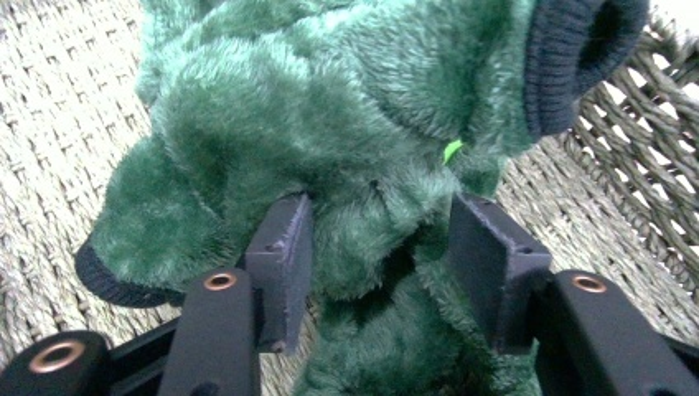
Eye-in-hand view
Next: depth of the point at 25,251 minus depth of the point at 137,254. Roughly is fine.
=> Approximately 6 centimetres.
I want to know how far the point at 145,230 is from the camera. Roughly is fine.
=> Approximately 10 centimetres.
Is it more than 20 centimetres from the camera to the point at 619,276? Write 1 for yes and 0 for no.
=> 0
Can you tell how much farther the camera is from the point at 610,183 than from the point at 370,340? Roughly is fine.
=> Approximately 3 centimetres.
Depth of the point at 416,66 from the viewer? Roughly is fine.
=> Approximately 9 centimetres.
